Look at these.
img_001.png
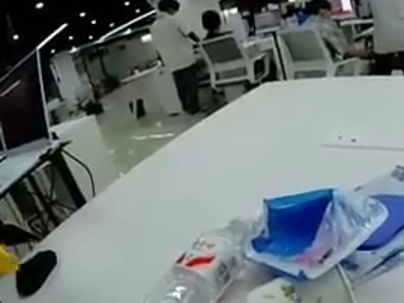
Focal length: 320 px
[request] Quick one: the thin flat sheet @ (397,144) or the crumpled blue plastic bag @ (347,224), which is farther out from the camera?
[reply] thin flat sheet
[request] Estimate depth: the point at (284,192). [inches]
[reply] 18.2
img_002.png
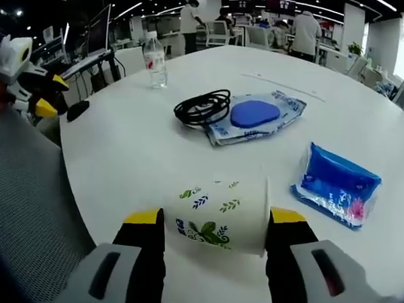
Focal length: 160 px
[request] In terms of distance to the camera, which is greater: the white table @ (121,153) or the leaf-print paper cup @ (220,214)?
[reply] white table
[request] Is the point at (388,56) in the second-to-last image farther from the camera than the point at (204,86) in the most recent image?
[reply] Yes.
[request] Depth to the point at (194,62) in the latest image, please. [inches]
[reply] 24.7
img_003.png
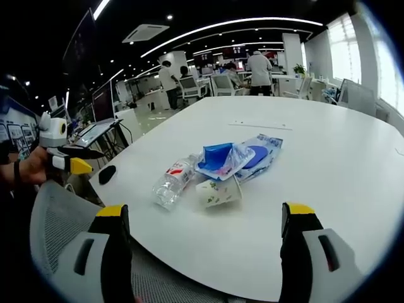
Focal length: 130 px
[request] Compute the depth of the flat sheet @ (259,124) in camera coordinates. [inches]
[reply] 21.5
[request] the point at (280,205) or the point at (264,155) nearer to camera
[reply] point at (280,205)
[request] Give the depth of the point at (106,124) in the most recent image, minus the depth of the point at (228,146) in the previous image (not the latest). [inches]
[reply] 15.1
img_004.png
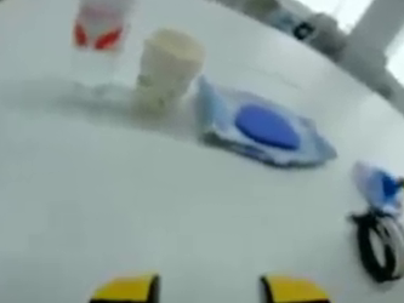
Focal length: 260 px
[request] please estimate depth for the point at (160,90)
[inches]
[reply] 10.1
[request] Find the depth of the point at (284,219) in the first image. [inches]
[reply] 11.4
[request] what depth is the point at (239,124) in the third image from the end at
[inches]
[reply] 10.5
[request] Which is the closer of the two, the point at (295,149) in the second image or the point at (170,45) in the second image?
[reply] point at (295,149) in the second image
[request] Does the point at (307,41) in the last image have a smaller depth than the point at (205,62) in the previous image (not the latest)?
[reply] Yes.
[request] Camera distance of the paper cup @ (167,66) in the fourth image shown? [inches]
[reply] 9.2
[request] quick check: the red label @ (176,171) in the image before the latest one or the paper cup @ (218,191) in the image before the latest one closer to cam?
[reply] paper cup
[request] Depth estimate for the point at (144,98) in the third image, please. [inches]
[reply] 183.8
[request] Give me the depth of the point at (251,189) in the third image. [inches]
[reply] 11.2
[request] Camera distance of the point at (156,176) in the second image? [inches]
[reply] 8.5
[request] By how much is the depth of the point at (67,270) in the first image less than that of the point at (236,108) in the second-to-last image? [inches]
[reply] 12.5
